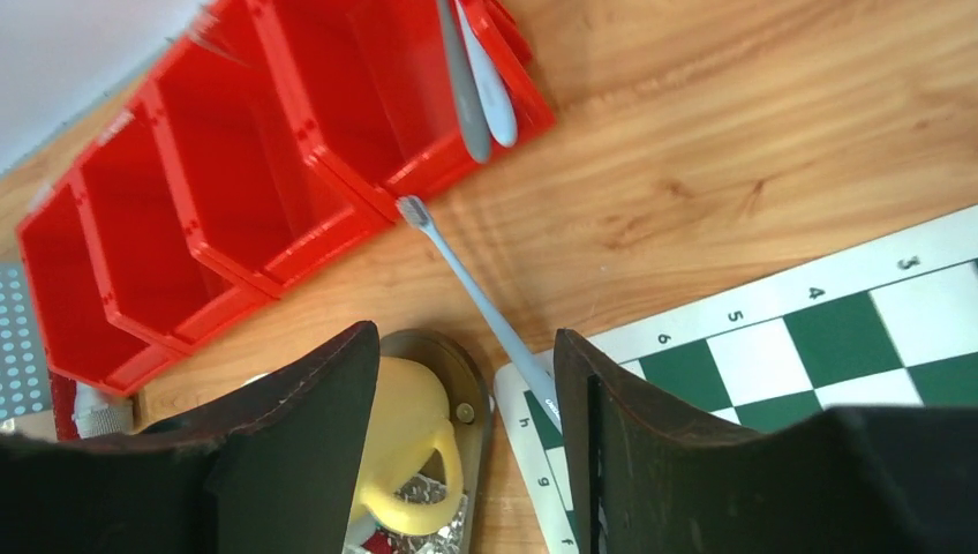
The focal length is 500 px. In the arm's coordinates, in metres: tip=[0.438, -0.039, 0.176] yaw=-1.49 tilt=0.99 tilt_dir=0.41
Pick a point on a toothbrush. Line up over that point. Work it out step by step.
Toothbrush: at (412, 208)
Where the gripper would land: (596, 311)
Offset right in the picture ≈ -0.093 m
Offset up in the picture ≈ 0.061 m
Picture right, in the arm's axes = (cos(yaw), sin(yaw)) = (cos(-1.49), sin(-1.49)) = (0.081, -0.997)
Picture up, in the arm's axes = (-sin(yaw), cos(yaw)) = (0.997, 0.081)
Move = offset right × picture right + offset up × picture up = -0.093 × (0.081, -0.997) + 0.061 × (0.997, 0.081) = (0.053, 0.098) m
Goal = tip + move = (0.438, -0.039) + (0.053, 0.098) = (0.491, 0.059) m
Distance to move = √(0.053² + 0.098²) = 0.111 m
Already lined up (within 0.02 m)? 0.111 ≥ 0.02, so no
